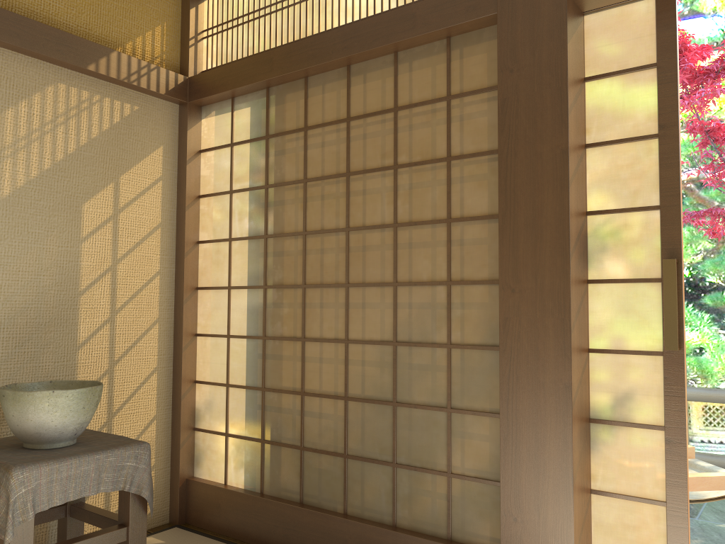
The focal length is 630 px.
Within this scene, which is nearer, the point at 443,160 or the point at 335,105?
the point at 443,160

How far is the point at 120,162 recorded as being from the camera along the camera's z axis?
312 cm

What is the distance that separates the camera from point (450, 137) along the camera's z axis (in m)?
2.53

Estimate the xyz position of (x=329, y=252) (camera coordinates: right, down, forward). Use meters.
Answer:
(-0.15, -0.09, 2.87)

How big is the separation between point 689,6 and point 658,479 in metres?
7.38

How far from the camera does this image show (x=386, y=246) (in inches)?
106

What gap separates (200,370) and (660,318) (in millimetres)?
2268

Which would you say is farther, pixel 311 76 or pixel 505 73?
pixel 311 76

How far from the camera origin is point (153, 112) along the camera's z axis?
329 cm

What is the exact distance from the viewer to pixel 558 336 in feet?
7.02

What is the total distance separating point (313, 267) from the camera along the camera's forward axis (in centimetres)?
292

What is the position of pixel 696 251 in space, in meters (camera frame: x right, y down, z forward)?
(3.96, -0.24, 7.44)

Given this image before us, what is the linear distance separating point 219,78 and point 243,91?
0.16 metres

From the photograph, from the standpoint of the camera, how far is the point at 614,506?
7.21 ft

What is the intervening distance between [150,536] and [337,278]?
5.18ft

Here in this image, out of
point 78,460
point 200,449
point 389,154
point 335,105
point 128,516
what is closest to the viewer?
point 78,460

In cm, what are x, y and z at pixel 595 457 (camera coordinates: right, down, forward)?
(83, 66, 224)

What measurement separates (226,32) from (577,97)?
6.51 ft

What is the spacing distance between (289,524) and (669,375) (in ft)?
5.75

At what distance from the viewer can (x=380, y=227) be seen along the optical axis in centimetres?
270

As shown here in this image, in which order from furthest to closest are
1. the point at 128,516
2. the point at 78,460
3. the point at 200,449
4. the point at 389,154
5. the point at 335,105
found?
1. the point at 200,449
2. the point at 335,105
3. the point at 389,154
4. the point at 128,516
5. the point at 78,460

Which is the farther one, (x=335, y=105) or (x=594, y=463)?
(x=335, y=105)

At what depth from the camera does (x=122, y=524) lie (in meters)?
2.41
